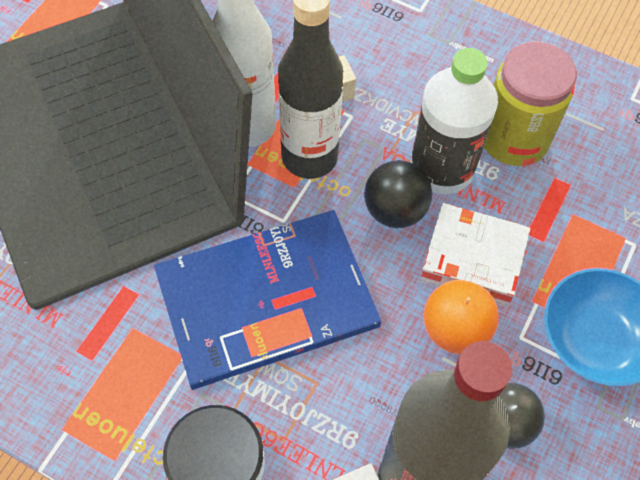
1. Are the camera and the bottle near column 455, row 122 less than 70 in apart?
Yes.
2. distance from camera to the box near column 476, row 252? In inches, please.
Roughly 32.3 in from the viewpoint.
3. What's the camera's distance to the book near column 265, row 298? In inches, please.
31.9 in, roughly.
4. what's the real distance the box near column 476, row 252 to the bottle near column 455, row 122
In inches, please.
Roughly 5.1 in.
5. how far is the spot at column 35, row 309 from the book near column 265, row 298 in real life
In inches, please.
Roughly 8.6 in in a straight line.
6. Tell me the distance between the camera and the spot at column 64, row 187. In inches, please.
34.1 in, roughly.
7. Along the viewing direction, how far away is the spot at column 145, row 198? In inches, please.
Roughly 33.9 in.
